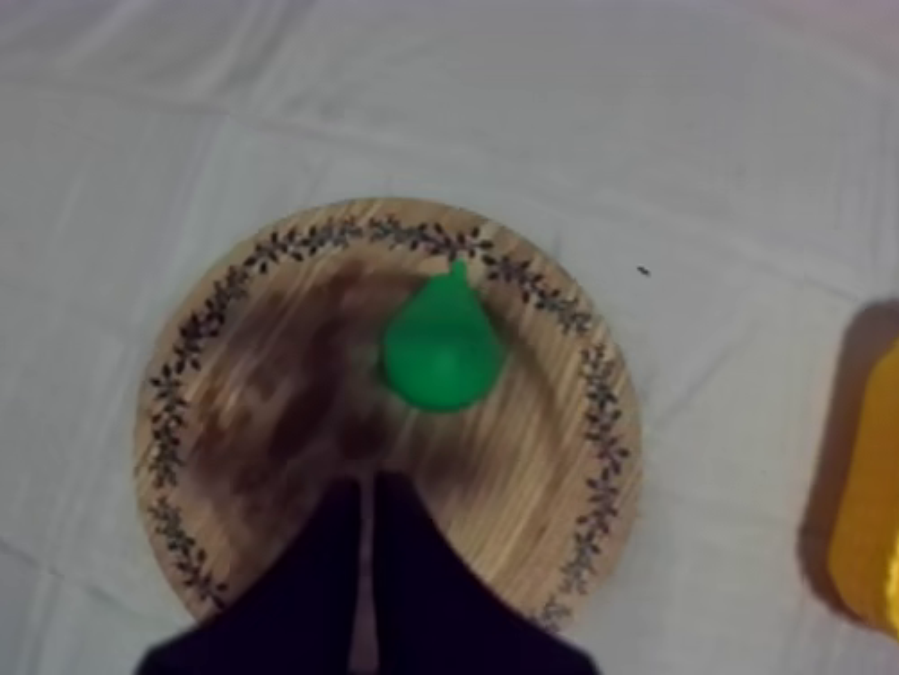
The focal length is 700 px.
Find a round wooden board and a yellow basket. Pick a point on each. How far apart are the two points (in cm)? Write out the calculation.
Round wooden board: pixel (270, 413), depth ≈ 41.5 cm
Yellow basket: pixel (898, 465), depth ≈ 30.8 cm
Difference across the image ≈ 35.4 cm
Depth difference = 41.5 − 30.8 = 10.7 cm
Straight-line distance = √(difference across the image² + depth difference²) = √(35.4² + 10.7²) = 37.0 cm
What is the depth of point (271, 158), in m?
0.45
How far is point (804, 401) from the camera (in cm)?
39.9
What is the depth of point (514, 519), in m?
0.40
